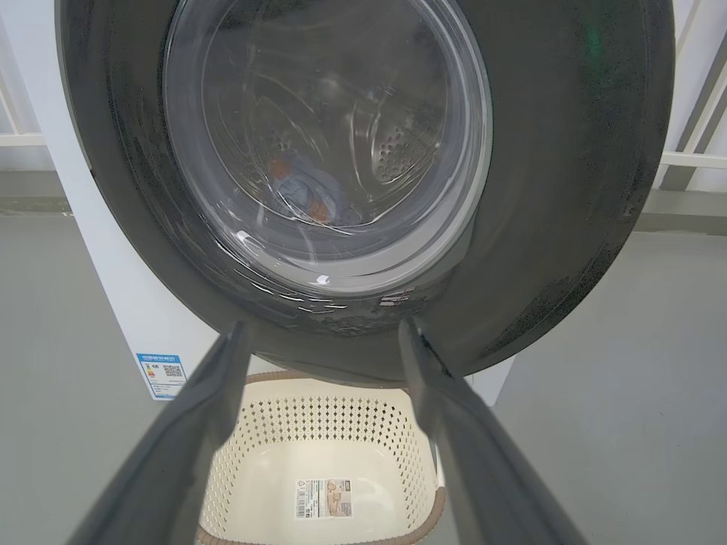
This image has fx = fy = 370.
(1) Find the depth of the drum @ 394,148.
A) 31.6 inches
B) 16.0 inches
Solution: B)
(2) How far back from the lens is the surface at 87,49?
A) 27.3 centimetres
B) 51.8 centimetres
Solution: A)
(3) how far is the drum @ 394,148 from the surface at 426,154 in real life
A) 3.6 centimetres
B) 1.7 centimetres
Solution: A)
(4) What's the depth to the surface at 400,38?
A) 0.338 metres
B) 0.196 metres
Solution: A)
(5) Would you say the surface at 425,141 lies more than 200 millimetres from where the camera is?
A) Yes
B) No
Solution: A)
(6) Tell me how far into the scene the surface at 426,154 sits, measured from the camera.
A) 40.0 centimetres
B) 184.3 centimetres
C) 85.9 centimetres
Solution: A)
